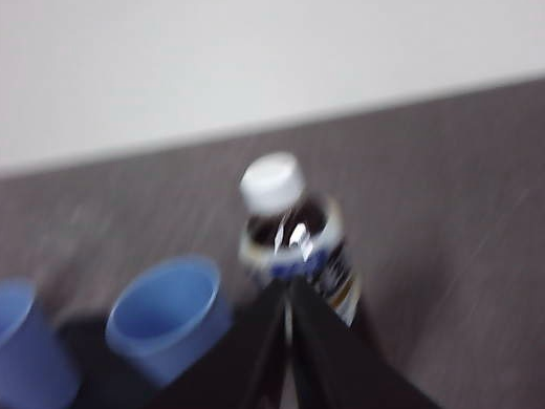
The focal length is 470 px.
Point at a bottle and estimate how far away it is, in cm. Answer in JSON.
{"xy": [292, 233], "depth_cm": 24.9}
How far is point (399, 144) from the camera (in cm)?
62.1
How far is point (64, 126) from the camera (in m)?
0.83
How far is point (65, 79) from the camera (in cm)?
77.8
